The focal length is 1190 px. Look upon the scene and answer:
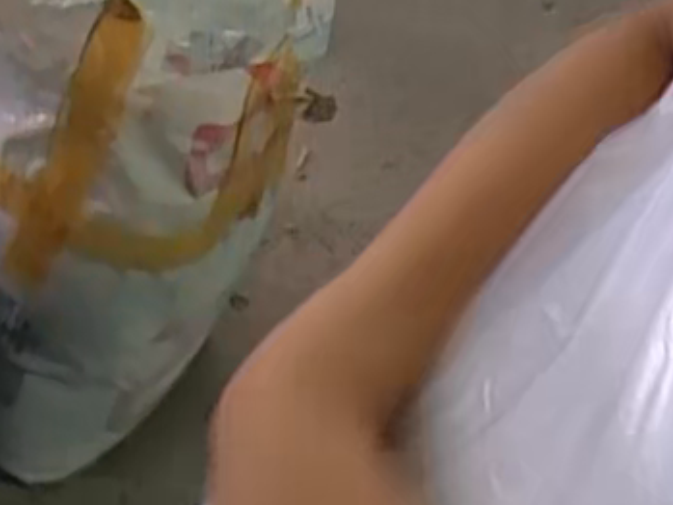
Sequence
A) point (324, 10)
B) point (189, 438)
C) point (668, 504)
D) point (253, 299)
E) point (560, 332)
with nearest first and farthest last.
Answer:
point (668, 504)
point (560, 332)
point (324, 10)
point (189, 438)
point (253, 299)

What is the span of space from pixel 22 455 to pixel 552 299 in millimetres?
1080

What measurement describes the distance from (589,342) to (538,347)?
0.015m

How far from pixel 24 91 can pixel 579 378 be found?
88.4 cm

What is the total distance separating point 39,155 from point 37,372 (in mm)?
260

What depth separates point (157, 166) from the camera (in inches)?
41.23

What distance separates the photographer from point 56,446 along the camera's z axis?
49.78 inches

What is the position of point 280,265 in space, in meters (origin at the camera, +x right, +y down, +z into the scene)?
(-0.077, 0.016, 1.614)

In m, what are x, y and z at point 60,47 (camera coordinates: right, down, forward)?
(-0.245, -0.183, 1.031)

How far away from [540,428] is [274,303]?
133.5 cm

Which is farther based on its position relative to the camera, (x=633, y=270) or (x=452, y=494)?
(x=452, y=494)

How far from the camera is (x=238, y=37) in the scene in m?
1.107

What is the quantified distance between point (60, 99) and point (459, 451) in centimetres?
80.2

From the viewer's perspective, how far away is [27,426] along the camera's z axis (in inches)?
48.59

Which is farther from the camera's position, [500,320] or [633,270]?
[500,320]

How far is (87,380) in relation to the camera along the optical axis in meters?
1.220

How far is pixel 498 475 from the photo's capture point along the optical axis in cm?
27.0

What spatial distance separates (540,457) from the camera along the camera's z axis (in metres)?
0.261

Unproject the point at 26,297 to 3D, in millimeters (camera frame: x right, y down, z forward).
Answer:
(-310, 47, 1164)

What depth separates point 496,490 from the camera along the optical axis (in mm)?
269

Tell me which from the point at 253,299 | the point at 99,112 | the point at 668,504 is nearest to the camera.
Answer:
the point at 668,504

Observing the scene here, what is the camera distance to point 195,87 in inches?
38.73

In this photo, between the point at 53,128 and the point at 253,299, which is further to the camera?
the point at 253,299
